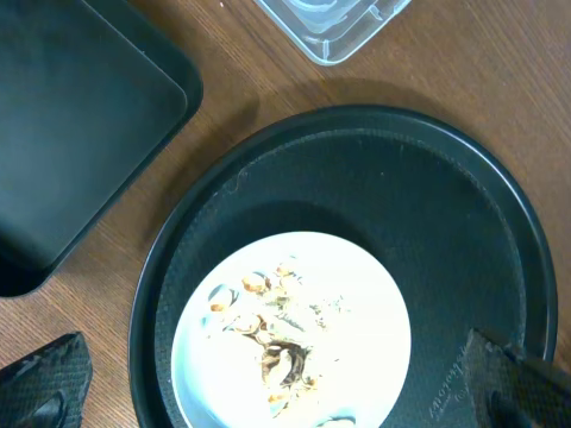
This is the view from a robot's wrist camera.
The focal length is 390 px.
Q: Camera-to-point (x=293, y=281) range (cm)? A rough figure will do. Format: JSON
A: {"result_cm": 30}
Q: Camera-to-point (x=156, y=222) range (cm)? A rough figure will do. Format: JSON
A: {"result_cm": 28}
Q: Camera-to-flat black tray at (x=6, y=131) range (cm)? A rough figure will do. Format: JSON
A: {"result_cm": 25}
Q: Camera-to-point (x=403, y=41) range (cm)? A rough figure will do. Format: JSON
A: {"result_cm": 32}
Q: Camera-to-point (x=16, y=397) range (cm)? A rough figure will do. Format: JSON
A: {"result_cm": 7}
Q: Camera-to-point (x=396, y=396) range (cm)? A rough figure will do. Format: JSON
A: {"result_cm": 32}
Q: Estimate the camera's range to point (x=330, y=392). [cm] A rough figure will do. Format: JSON
A: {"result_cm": 32}
Q: What distance separates point (x=432, y=357) from the camera (cm)? A rough figure will do. Format: JSON
A: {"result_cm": 34}
